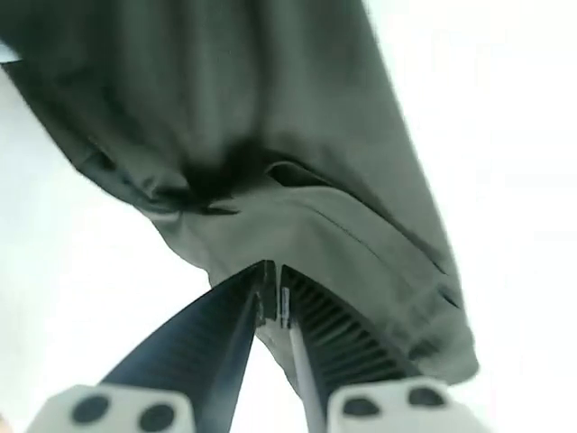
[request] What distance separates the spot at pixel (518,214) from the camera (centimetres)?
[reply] Approximately 21.9 cm.
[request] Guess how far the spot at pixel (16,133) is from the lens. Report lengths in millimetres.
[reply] 182 mm.
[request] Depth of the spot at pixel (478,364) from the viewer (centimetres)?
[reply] It's about 25.2 cm away.
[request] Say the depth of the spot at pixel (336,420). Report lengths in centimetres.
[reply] Roughly 7.1 cm.
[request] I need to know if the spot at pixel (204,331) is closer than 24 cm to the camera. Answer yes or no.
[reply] yes
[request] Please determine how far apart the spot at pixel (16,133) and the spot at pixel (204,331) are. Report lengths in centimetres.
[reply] ~14.8 cm
